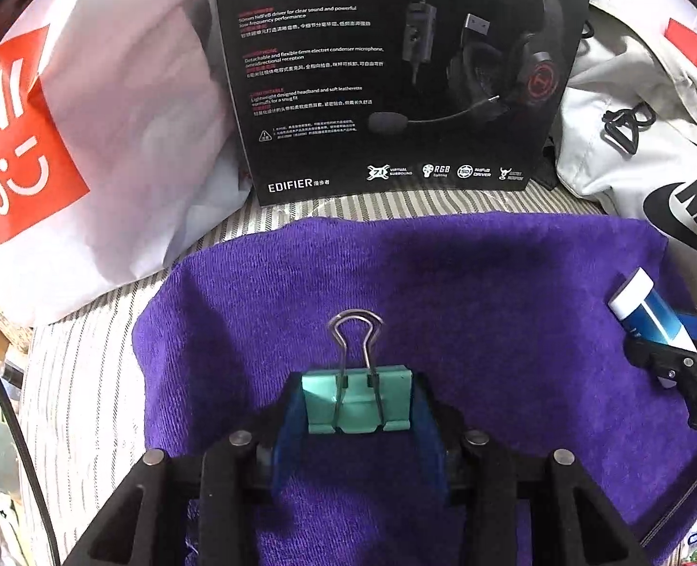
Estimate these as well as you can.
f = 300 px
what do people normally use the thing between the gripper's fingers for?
holding sheets of paper together
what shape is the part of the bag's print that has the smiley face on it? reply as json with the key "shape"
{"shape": "square"}
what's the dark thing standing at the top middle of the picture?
a headset box
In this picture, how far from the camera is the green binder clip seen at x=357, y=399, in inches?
4.2
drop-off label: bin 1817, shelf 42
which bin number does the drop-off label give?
the label says bin 1817.
